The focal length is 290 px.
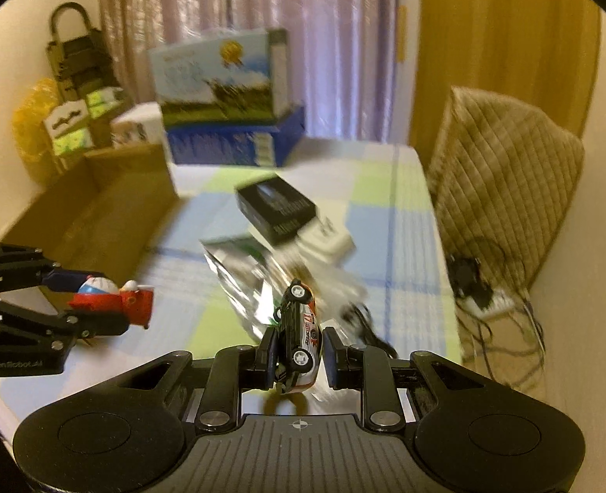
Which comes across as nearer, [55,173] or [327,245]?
[327,245]

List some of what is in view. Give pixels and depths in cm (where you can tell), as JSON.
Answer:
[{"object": "black cable", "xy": [362, 326]}, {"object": "white plug", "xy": [331, 240], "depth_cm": 38.7}, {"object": "quilted chair", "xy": [506, 181], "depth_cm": 58.3}, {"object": "brown cardboard box", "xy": [94, 213], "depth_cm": 29.7}]

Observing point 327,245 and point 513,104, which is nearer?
point 327,245

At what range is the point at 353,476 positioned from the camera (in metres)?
0.039

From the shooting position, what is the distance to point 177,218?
0.487 meters

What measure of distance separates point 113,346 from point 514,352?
85.3 cm

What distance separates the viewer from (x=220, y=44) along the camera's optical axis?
432 millimetres

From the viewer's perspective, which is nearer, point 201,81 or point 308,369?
point 308,369

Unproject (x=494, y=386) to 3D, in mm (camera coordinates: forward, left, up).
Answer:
(59, -52, -37)

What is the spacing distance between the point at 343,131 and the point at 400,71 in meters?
0.598

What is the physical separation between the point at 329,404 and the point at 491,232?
0.671 metres

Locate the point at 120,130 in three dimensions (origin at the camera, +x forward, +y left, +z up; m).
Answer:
(0.603, 0.466, 0.307)

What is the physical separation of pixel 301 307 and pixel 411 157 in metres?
0.607

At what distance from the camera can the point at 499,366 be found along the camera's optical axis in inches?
21.88

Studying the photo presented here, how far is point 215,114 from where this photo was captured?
0.539m

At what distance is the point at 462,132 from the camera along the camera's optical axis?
550mm

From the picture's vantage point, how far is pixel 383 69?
3.907ft

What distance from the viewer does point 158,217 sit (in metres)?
0.467
